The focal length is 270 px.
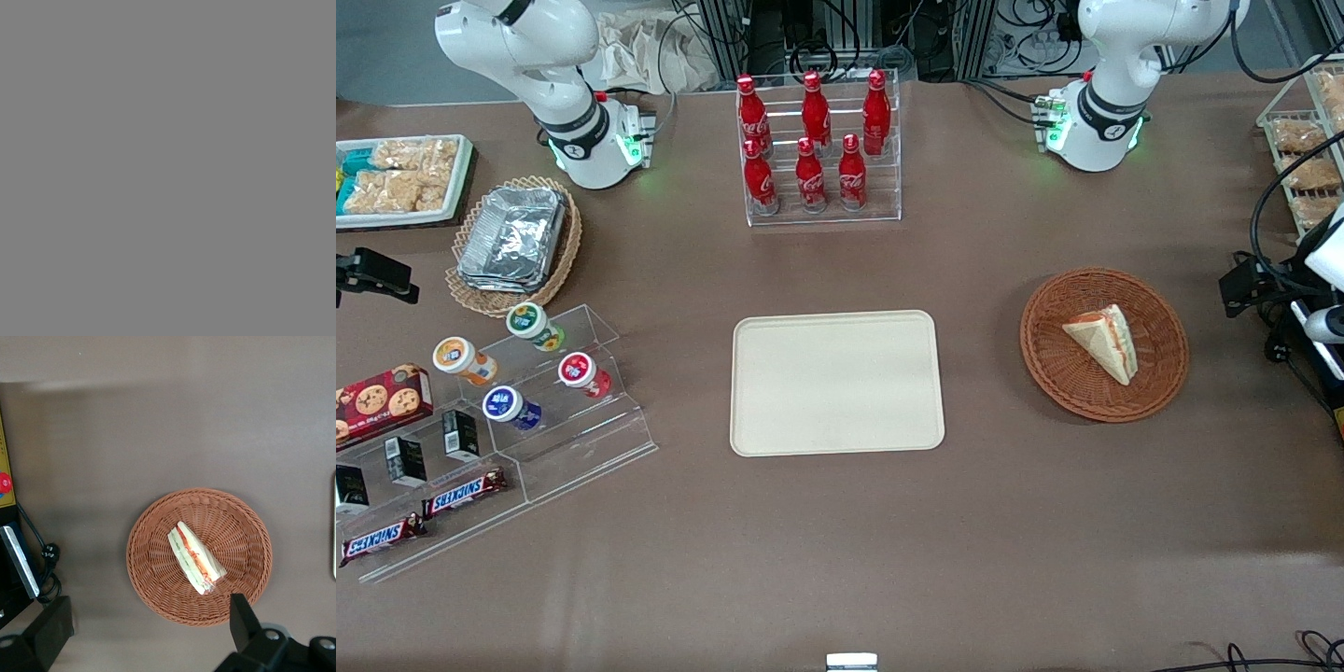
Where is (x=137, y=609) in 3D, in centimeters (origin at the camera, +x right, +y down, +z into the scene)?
(-6.9, 24.7, 63.4)

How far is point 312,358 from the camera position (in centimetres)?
51.7

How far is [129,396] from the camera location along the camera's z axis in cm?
56.7

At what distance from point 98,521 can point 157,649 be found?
337mm

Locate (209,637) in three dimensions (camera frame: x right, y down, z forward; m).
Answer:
(0.098, 0.313, 0.625)

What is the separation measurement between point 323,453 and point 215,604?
15.59 inches

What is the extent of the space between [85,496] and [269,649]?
56.3 cm

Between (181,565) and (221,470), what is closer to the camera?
(181,565)

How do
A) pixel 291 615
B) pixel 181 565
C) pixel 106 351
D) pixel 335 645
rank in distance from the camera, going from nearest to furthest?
pixel 335 645 < pixel 181 565 < pixel 106 351 < pixel 291 615

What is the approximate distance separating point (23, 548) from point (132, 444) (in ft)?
1.021

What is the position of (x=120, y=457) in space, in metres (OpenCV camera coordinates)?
(-0.100, -0.099, 0.587)

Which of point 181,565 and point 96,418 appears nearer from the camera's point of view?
point 181,565

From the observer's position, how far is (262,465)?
55.7 cm

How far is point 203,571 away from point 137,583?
15.9 centimetres

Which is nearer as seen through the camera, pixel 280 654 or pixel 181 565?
pixel 280 654

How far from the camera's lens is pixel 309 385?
20.64 inches

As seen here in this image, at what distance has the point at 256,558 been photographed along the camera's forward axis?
557mm

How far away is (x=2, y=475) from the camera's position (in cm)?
56.2

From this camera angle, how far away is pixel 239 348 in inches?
20.86

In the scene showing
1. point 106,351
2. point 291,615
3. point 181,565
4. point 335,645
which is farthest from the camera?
point 291,615

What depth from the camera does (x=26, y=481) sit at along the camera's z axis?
617 millimetres

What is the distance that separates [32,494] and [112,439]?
0.218m

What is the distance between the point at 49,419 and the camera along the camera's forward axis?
0.592 meters
